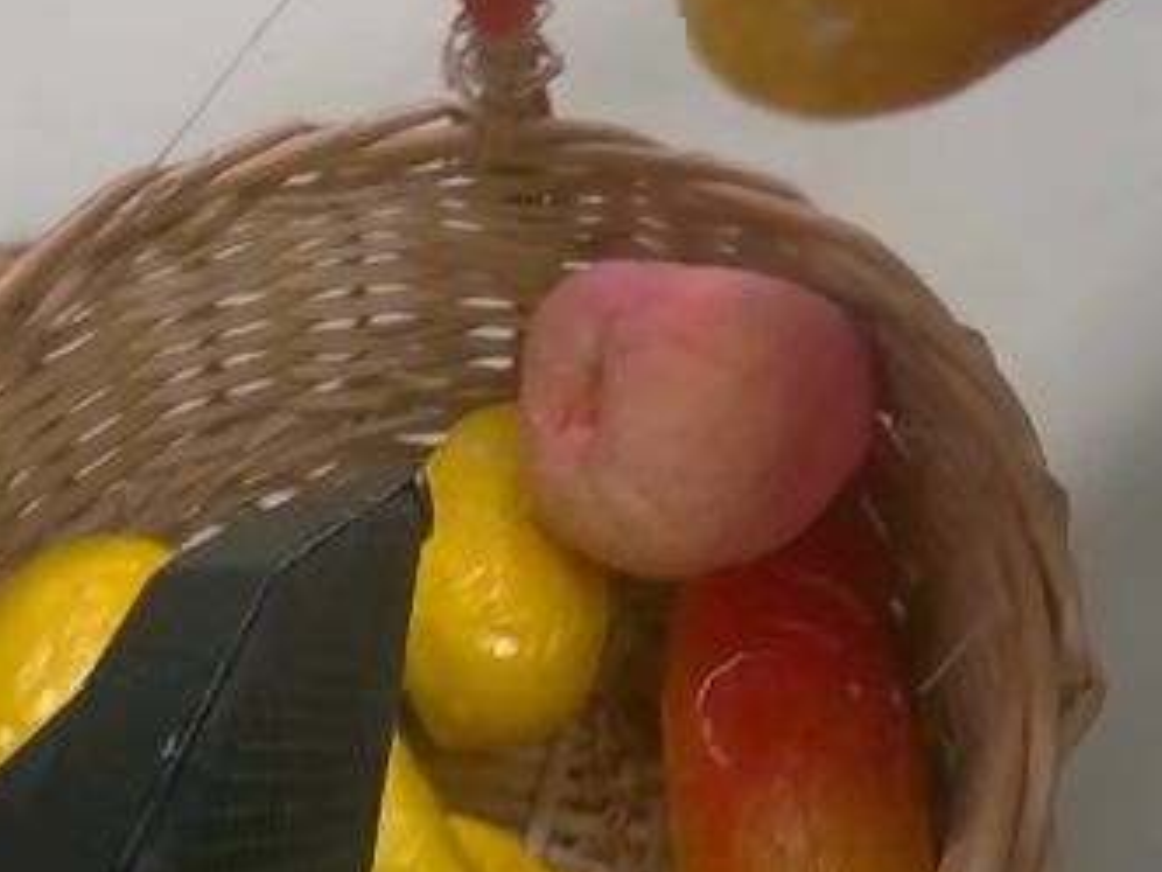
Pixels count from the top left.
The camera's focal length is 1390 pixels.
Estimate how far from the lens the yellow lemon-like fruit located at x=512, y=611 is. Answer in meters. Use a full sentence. The depth of the yellow lemon-like fruit located at x=512, y=611 is 0.255 meters.
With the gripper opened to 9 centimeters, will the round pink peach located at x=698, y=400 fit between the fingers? Yes.
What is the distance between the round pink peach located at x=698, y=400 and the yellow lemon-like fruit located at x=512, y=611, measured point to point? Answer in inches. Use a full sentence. The round pink peach located at x=698, y=400 and the yellow lemon-like fruit located at x=512, y=611 sit about 2.1 inches from each other.
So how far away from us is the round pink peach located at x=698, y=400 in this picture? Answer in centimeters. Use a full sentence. The round pink peach located at x=698, y=400 appears at a camera distance of 24.1 centimeters.
